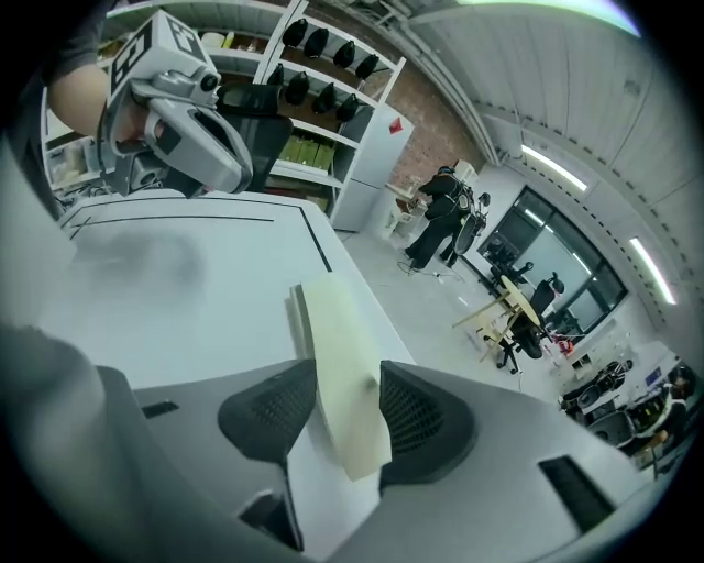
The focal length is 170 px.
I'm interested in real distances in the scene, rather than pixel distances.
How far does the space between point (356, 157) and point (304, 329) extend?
1.799 m

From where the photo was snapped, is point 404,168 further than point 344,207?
Yes

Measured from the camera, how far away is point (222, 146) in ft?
0.302

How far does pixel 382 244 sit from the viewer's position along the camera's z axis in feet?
8.223

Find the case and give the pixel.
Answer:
(327, 313)

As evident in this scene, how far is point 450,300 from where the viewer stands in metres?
2.094

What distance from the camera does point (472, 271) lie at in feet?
12.103

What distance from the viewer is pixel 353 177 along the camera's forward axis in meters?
1.671

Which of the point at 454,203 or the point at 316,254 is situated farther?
the point at 454,203

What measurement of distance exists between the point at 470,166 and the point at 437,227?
94.51 inches

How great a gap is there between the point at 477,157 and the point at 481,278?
305.6 cm

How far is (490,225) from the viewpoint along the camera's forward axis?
3.397 metres

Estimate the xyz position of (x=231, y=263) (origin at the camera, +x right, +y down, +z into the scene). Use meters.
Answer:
(-0.144, -0.021, 0.176)

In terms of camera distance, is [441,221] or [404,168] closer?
[441,221]

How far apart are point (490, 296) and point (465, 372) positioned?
2665 mm

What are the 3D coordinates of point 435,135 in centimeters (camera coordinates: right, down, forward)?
(146.4, -252.7, 216.1)

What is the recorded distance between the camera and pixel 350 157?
1512 mm

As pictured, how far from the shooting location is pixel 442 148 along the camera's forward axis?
242.8cm
